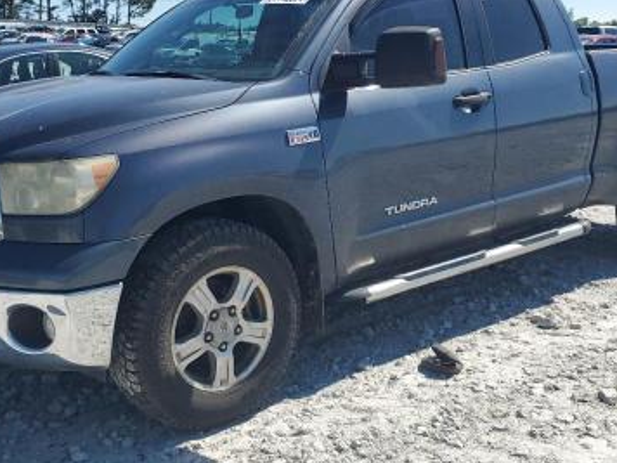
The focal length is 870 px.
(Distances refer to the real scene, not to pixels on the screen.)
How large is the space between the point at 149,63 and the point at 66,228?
1.52 m

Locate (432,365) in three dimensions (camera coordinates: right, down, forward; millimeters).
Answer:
(597, 641, 4242)

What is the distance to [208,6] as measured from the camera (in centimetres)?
464

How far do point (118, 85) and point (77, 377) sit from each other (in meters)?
1.43

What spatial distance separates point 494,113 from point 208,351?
200cm

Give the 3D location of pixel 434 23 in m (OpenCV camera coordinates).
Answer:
(0.65, -1.07, 4.44)

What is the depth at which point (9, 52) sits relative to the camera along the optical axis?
9.94 m

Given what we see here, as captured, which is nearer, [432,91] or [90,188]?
[90,188]

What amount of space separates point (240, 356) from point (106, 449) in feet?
2.13

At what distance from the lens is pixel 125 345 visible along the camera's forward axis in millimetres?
3319

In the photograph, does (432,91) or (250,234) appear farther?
(432,91)

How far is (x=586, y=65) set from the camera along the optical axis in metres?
5.16

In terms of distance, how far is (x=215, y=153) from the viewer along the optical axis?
11.3ft

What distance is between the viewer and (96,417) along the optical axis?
12.6ft

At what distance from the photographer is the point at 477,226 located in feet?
14.9

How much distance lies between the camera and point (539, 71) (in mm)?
4835

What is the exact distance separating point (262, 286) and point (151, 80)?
1.09 metres

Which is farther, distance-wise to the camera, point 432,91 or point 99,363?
point 432,91

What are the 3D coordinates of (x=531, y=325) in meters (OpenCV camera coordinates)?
(1.23, 0.51, 4.84)

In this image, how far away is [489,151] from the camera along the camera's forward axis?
4503 millimetres

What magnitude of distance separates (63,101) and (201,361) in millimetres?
1218
